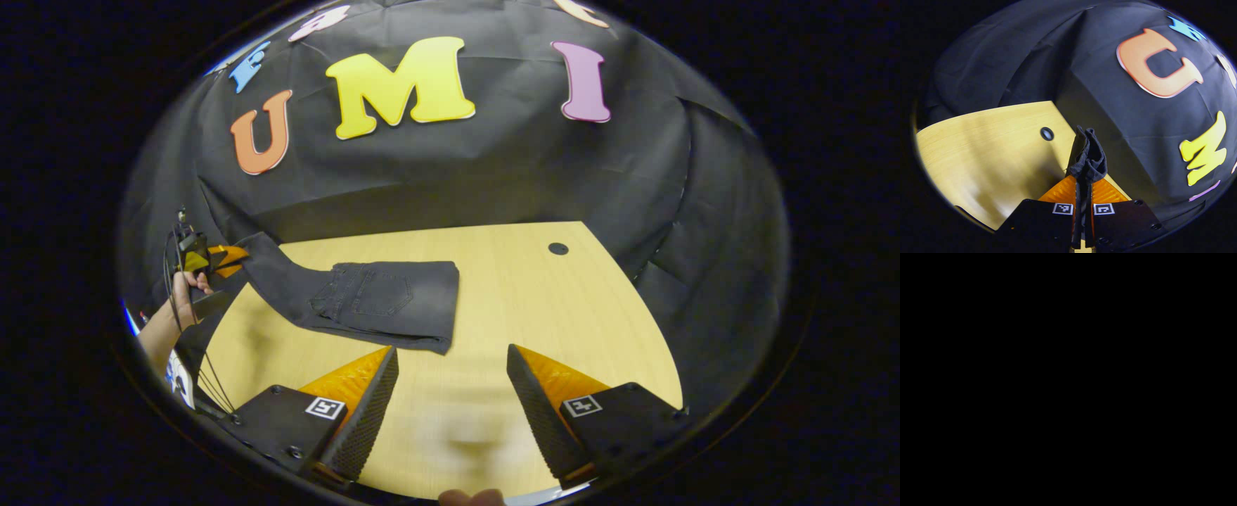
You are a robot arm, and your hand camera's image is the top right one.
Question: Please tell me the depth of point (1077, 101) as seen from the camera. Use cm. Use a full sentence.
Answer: Point (1077, 101) is at a depth of 40.1 centimetres.

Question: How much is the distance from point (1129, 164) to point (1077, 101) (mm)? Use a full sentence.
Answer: The vector from point (1129, 164) to point (1077, 101) has a length of 340 millimetres.

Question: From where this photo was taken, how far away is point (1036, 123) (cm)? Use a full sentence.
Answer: The distance from the camera to point (1036, 123) is 36.7 centimetres.

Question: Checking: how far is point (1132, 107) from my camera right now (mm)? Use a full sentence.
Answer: Along the camera's viewing axis, point (1132, 107) is 301 millimetres out.

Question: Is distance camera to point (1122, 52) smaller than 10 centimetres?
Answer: no

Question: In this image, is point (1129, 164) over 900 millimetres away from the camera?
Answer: no

